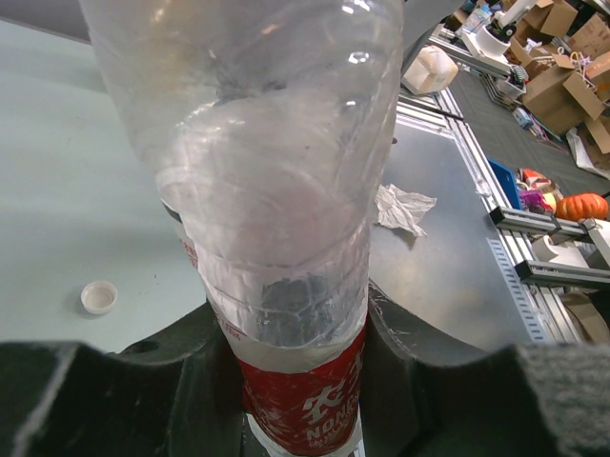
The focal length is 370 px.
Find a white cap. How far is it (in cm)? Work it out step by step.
Location: (98, 295)
Edge pixels: (99, 281), (99, 314)
Apparent span = 314 - 281 = 33 px
Real span ≈ 3.4 cm
Distance from the camera = focal length × real span / apparent span = 370 × 3.4 / 33 = 38.1 cm
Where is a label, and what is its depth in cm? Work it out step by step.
Location: (306, 411)
Edge pixels: (254, 415), (359, 387)
Apparent span = √((359 - 254)² + (415 - 387)²) = 109 px
Real span ≈ 3.2 cm
Distance from the camera = focal length × real span / apparent span = 370 × 3.2 / 109 = 10.9 cm
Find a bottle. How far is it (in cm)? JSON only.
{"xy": [257, 105], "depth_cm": 6.6}
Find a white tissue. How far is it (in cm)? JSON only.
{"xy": [401, 209], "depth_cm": 60.4}
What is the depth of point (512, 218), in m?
0.708
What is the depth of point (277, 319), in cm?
8.1
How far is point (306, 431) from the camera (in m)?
0.106
